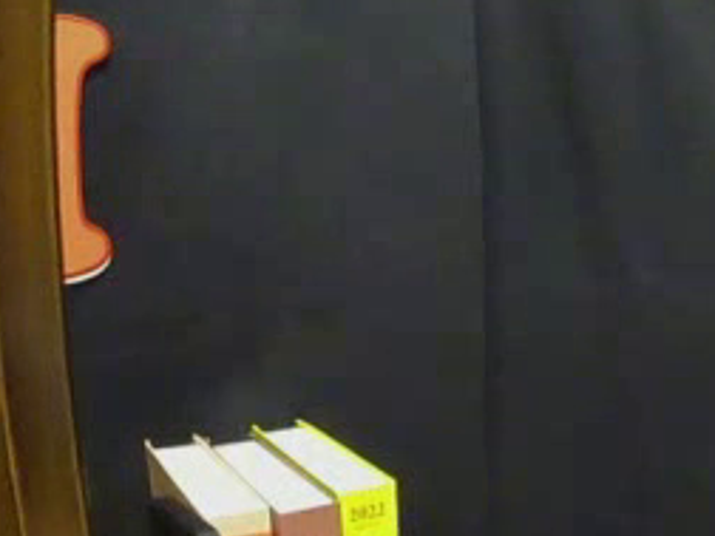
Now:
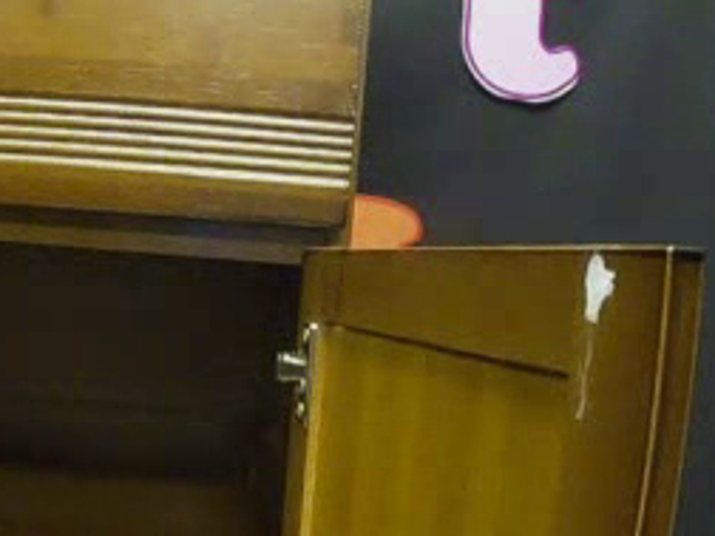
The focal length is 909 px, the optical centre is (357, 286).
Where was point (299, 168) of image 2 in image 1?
out of view
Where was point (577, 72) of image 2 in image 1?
out of view
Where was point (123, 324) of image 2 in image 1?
out of view
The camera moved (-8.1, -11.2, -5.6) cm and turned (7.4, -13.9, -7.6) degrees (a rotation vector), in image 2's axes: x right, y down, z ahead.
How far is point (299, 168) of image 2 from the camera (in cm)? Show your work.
Match in image 1: out of view, so can't triangulate
Depth by eye ≈ 46.3 cm
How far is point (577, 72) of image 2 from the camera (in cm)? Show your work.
Match in image 1: out of view, so can't triangulate
Depth by eye ≈ 117.1 cm
